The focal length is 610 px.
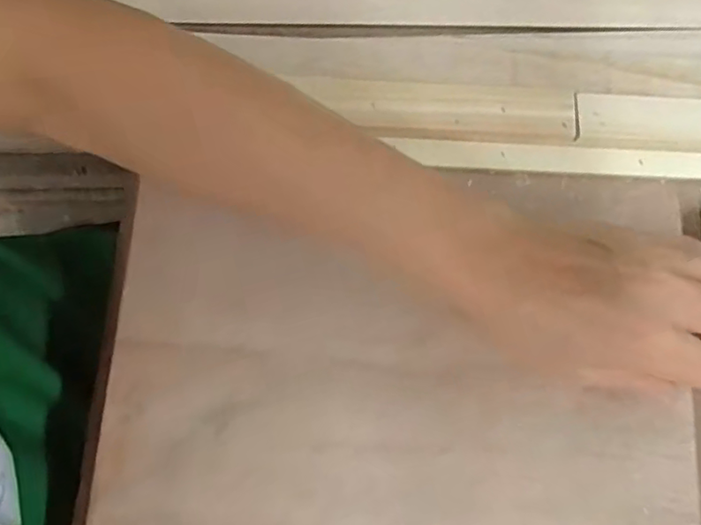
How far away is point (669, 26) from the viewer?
339 millimetres

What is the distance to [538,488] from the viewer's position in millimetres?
313

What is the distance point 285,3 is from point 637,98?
0.690 feet

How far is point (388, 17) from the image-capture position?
0.352 m

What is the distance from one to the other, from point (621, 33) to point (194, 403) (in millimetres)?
317

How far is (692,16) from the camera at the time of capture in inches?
13.31

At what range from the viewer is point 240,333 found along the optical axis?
0.336 m

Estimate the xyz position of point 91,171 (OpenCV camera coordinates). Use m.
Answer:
(-0.362, -0.131, 0.884)

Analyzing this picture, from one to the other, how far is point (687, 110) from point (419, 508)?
257 millimetres

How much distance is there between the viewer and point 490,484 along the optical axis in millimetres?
315

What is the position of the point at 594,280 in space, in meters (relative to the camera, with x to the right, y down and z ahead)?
(0.104, 0.007, 0.252)

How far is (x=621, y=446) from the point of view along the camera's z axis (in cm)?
31.4

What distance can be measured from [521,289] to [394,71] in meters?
0.148

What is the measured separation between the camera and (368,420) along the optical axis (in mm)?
322

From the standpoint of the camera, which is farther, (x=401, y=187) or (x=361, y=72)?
(x=361, y=72)

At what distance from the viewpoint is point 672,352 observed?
248 millimetres

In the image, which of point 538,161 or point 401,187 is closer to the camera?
point 401,187

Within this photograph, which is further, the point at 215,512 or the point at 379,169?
the point at 215,512

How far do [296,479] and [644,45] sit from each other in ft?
1.014

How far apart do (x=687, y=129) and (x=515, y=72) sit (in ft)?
0.332

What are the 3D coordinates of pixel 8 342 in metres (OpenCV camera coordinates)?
(-0.197, 0.045, 0.377)
